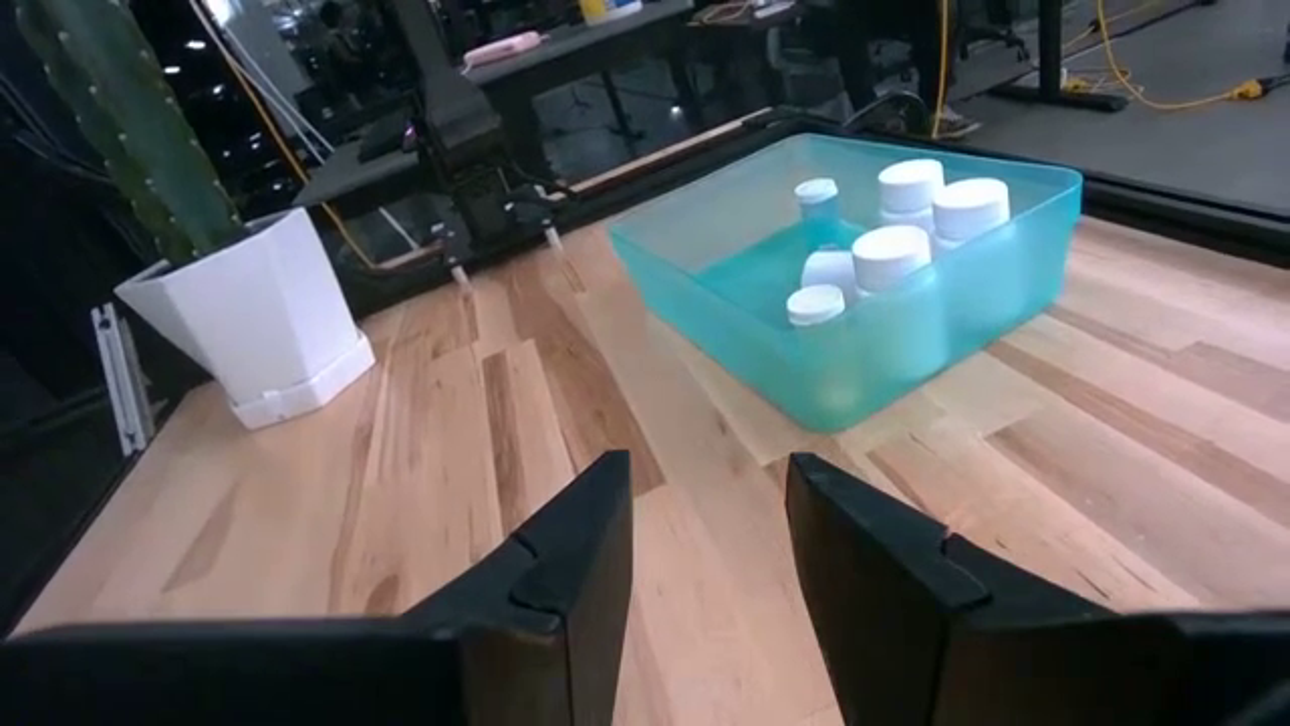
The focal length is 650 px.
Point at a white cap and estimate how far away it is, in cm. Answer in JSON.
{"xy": [912, 180], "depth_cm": 36.9}
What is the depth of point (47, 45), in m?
0.429
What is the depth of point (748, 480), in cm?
32.0
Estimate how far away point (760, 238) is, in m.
0.551
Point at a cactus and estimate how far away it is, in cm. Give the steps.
Location: (83, 33)
Endpoints: (91, 140), (171, 94)
Size in the image = sqrt((171 - 91)^2 + (140 - 94)^2) = 92 px
Real size: about 6.3 cm
Distance = focal length * real size / size in the image = 650 * 6.3 / 92 = 44.5 cm
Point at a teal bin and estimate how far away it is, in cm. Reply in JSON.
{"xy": [710, 243], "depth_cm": 53.4}
